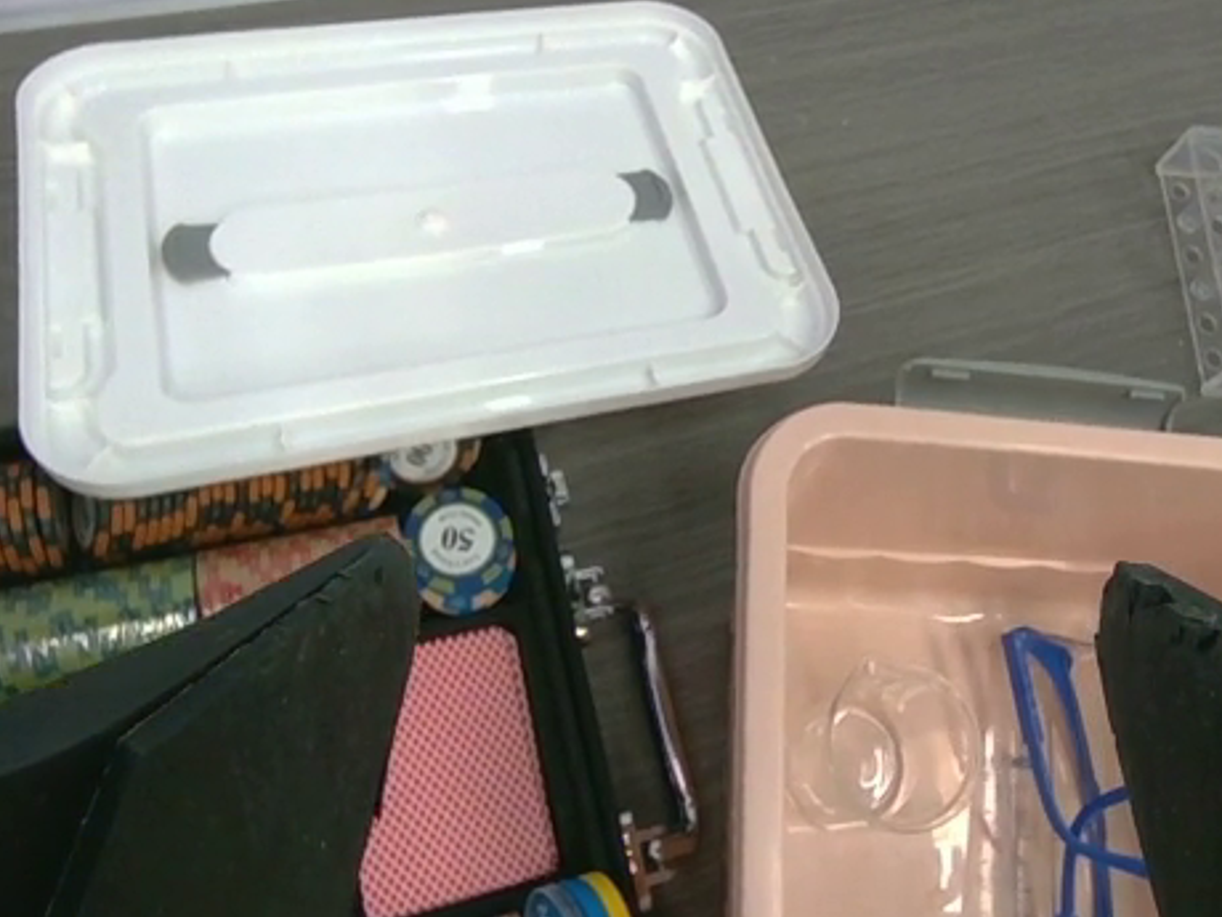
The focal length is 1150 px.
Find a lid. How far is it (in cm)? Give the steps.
Position in the image: (399, 232)
Opposite edges: (21, 286), (773, 161)
Span in pixels = √((773 - 21)² + (286 - 161)²) = 762 px
Real span ≈ 29.4 cm
Distance from the camera = focal length × real span / span in pixels = 1150 × 29.4 / 762 = 44.4 cm
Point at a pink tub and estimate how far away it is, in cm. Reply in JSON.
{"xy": [939, 527], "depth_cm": 42.5}
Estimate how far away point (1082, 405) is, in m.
0.534
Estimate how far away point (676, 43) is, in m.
0.539
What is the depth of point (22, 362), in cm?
39.1
